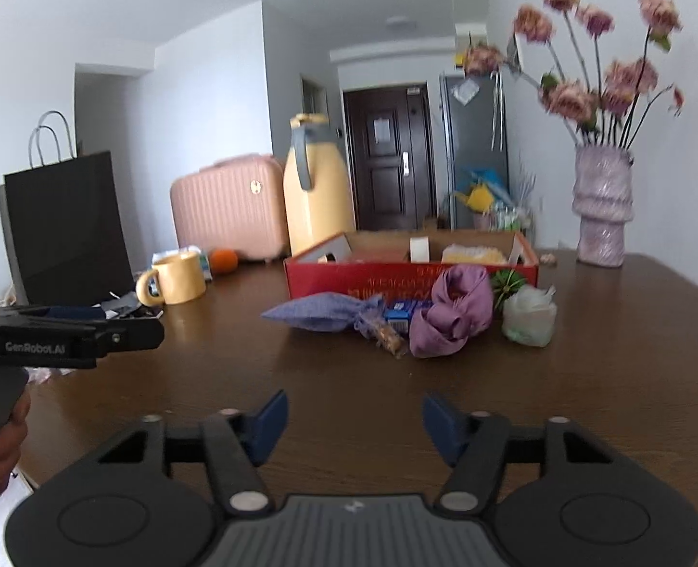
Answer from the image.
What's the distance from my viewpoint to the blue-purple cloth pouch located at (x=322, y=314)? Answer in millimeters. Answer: 385 mm
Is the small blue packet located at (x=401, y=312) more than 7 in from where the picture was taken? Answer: yes
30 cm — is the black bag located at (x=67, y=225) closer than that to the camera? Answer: no
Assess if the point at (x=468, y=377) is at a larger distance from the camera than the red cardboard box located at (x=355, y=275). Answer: no
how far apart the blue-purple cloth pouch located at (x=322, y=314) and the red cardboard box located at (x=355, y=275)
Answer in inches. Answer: 3.2 in
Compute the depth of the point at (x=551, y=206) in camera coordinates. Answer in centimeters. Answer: 160.9 cm
